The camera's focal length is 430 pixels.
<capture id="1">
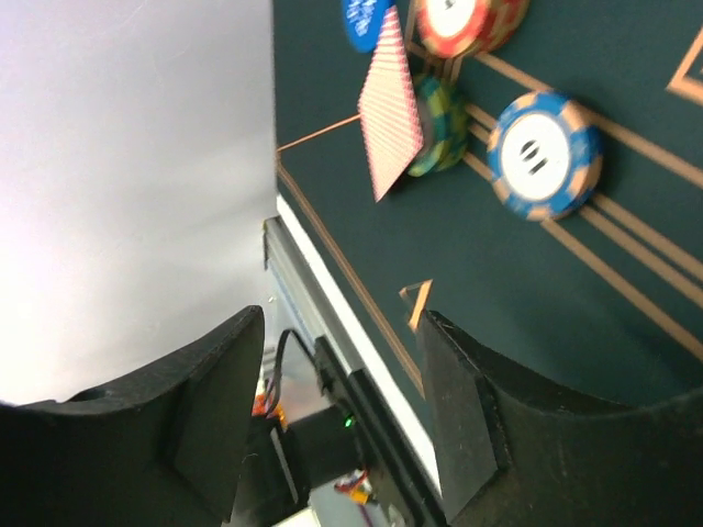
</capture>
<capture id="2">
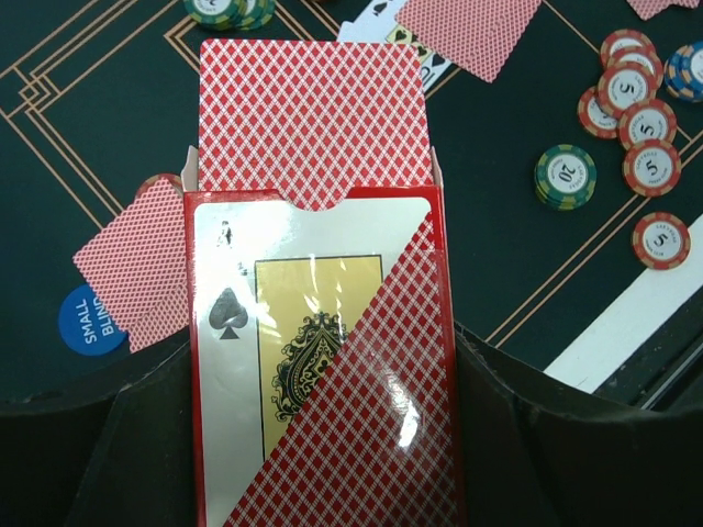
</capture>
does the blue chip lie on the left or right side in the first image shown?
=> Right
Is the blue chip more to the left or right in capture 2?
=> Left
